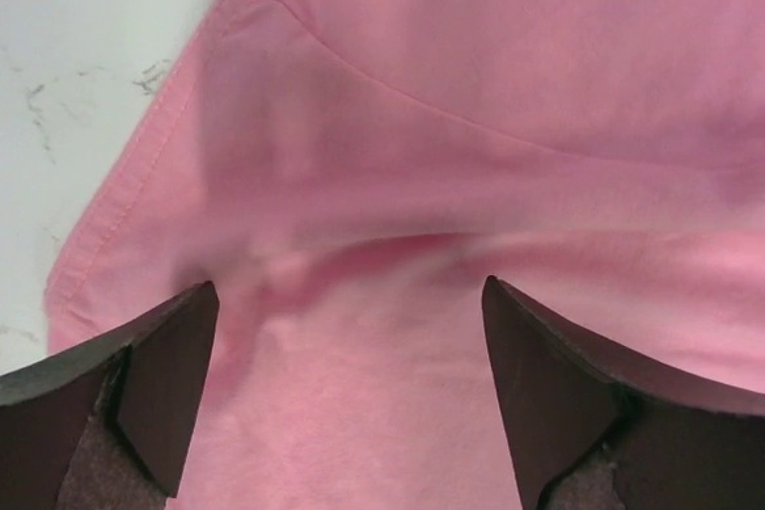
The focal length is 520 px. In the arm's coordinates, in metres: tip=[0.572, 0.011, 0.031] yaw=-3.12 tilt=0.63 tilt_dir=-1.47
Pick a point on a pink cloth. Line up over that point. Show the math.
Pink cloth: pixel (419, 104)
Spot straight below the gripper: (349, 278)
Offset right in the picture ≈ 0.020 m
Offset up in the picture ≈ 0.053 m
Picture right, in the arm's axes = (cos(yaw), sin(yaw)) = (cos(-3.12), sin(-3.12)) = (-1.000, -0.022)
Picture up, in the arm's axes = (-sin(yaw), cos(yaw)) = (0.022, -1.000)
Move = offset right × picture right + offset up × picture up = 0.020 × (-1.000, -0.022) + 0.053 × (0.022, -1.000) = (-0.019, -0.053) m
Goal = tip + move = (0.572, 0.011) + (-0.019, -0.053) = (0.553, -0.042) m
Distance to move = √((-0.019)² + (-0.053)²) = 0.056 m
Already lined up (within 0.02 m)? 0.056 ≥ 0.02, so no
